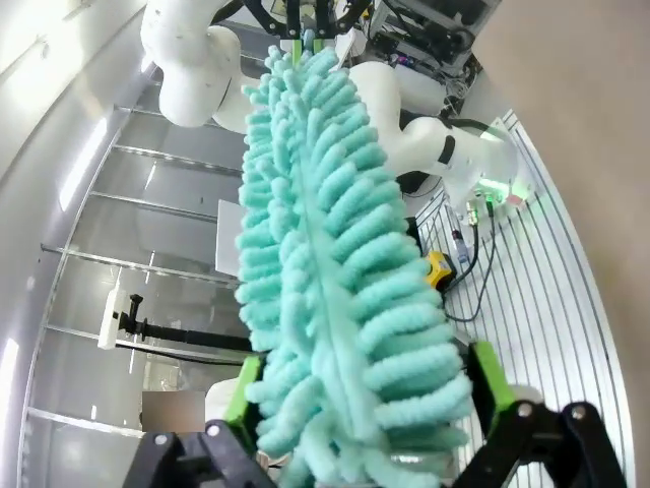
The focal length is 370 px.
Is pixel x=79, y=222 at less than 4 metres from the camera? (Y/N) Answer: Y
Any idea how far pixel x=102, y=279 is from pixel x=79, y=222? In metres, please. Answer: approximately 0.521 metres
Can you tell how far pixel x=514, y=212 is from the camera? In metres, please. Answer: approximately 0.560 metres
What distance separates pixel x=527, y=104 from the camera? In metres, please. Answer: approximately 0.543 metres
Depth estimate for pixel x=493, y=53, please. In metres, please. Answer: approximately 0.643 metres
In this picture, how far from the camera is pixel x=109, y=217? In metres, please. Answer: approximately 2.548 metres
